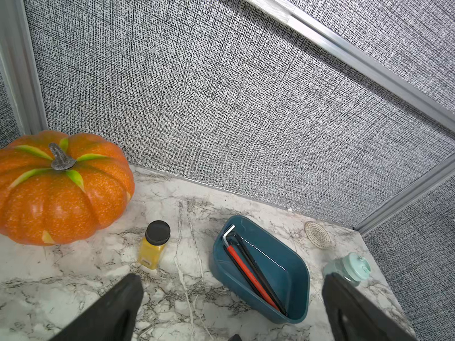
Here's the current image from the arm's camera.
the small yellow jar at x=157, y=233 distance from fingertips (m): 0.286
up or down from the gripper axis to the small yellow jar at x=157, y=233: down
